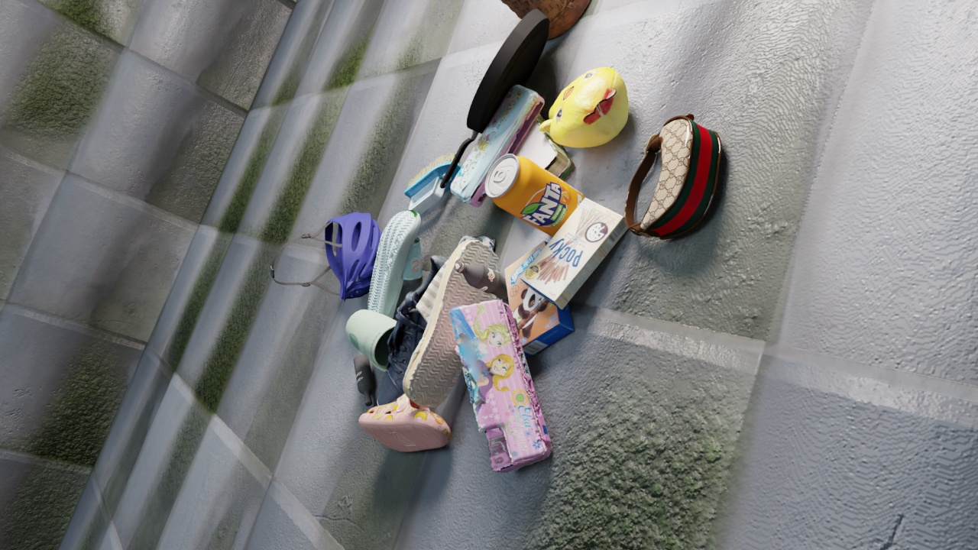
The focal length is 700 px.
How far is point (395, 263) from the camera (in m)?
1.29
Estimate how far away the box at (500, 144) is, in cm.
116.2
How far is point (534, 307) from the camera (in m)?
1.00
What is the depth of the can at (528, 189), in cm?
101.4
